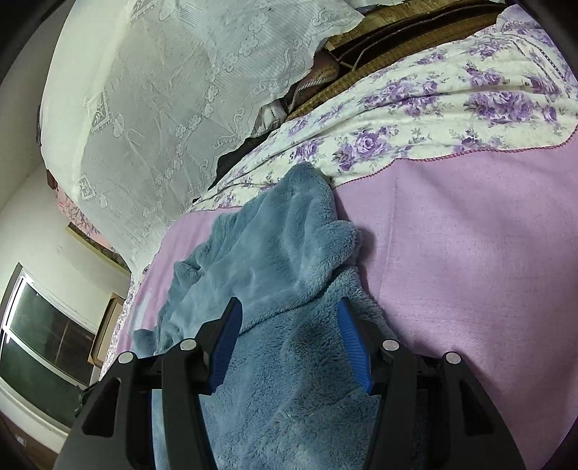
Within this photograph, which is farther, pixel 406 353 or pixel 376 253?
pixel 376 253

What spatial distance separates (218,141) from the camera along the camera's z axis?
57.8 cm

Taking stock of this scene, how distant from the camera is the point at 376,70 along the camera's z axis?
31.9cm

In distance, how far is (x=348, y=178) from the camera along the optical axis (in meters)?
0.201

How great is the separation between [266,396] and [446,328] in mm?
105

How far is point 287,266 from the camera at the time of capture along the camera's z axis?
0.170m

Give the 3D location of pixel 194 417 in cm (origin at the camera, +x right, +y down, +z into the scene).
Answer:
(-2.6, 4.6, 4.3)

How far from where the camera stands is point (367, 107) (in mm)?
201

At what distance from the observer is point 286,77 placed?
1.271ft

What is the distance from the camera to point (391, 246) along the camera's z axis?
0.415 feet

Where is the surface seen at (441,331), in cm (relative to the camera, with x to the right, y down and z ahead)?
(6.6, 3.8, 7.7)

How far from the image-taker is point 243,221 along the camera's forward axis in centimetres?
28.8

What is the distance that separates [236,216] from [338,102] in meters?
0.222

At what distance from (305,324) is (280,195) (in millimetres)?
137

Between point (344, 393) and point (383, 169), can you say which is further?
point (383, 169)

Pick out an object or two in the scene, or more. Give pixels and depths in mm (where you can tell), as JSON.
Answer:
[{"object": "dark window", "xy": [43, 343]}, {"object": "purple-flowered sheet", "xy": [433, 126], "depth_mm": 146}]

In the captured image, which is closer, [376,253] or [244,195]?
[376,253]

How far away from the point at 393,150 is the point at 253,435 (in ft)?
0.772
